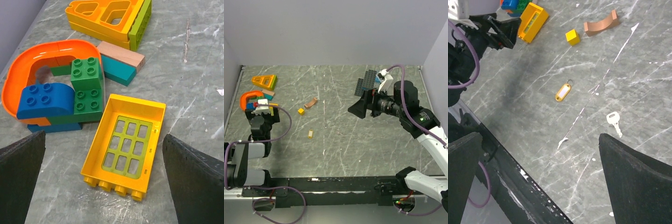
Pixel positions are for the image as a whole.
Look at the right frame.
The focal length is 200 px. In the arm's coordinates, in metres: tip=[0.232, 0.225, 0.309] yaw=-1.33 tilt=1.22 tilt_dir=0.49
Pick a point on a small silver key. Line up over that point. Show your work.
Small silver key: at (613, 120)
Going straight down, the gripper lands at: (630, 156)
Offset right in the image ≈ -0.025 m
Offset up in the image ≈ 0.073 m
Image right, in the arm's axes = (cos(yaw), sin(yaw)) = (cos(-1.33), sin(-1.33)) = (0.238, -0.971)
Image up, in the arm's axes = (-sin(yaw), cos(yaw)) = (0.971, 0.238)
Move = offset right × image right + offset up × image up = -0.025 × (0.238, -0.971) + 0.073 × (0.971, 0.238) = (0.065, 0.042) m
Goal = tip + move = (0.232, 0.225) + (0.065, 0.042) = (0.297, 0.267) m
Length of the move = √(0.065² + 0.042²) = 0.077 m
Already lined up (within 0.02 m)? 0.077 ≥ 0.02, so no
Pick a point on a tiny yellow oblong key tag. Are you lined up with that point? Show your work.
Tiny yellow oblong key tag: at (563, 92)
Going straight down, the gripper lands at: (630, 156)
Offset right in the image ≈ -0.140 m
Offset up in the image ≈ 0.159 m
Image right, in the arm's axes = (cos(yaw), sin(yaw)) = (cos(-1.33), sin(-1.33)) = (0.238, -0.971)
Image up, in the arm's axes = (-sin(yaw), cos(yaw)) = (0.971, 0.238)
Move = offset right × image right + offset up × image up = -0.140 × (0.238, -0.971) + 0.159 × (0.971, 0.238) = (0.121, 0.174) m
Goal = tip + move = (0.232, 0.225) + (0.121, 0.174) = (0.353, 0.399) m
Length of the move = √(0.121² + 0.174²) = 0.212 m
Lined up (within 0.02 m)? 0.212 ≥ 0.02, so no
